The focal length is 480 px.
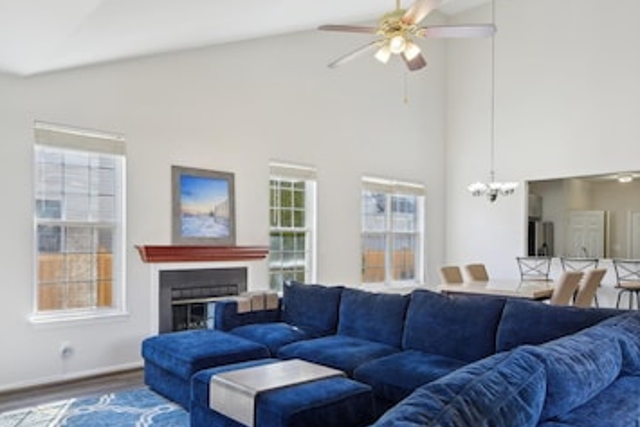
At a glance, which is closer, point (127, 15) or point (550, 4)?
point (127, 15)

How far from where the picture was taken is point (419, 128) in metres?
8.25

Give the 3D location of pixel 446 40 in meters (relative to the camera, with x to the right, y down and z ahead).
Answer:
(1.99, -2.89, 9.00)

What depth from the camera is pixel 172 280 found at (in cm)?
459

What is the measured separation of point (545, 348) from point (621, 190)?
9.18 meters

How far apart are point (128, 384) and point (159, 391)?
1.43 ft

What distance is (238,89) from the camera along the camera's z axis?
542 centimetres

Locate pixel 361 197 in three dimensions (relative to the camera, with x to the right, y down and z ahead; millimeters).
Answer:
(497, -197, 6990)

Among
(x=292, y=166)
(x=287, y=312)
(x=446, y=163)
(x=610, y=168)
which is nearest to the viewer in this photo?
(x=287, y=312)

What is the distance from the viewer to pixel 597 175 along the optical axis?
766 cm

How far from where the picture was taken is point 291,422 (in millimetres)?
2378

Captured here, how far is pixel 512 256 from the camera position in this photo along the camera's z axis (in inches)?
321

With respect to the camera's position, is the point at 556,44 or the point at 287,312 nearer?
the point at 287,312

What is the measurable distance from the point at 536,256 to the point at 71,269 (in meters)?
7.11

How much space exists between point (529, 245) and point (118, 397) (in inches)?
274

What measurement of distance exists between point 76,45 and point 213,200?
2128 millimetres

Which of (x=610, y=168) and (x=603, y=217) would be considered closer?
(x=610, y=168)

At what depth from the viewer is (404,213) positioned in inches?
313

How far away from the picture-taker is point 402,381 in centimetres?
305

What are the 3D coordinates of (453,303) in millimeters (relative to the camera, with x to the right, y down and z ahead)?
(914, 670, 3691)

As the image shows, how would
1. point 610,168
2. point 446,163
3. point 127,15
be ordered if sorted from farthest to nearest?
point 446,163 → point 610,168 → point 127,15

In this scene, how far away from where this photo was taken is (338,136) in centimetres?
667

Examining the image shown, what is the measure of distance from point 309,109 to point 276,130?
26.6 inches
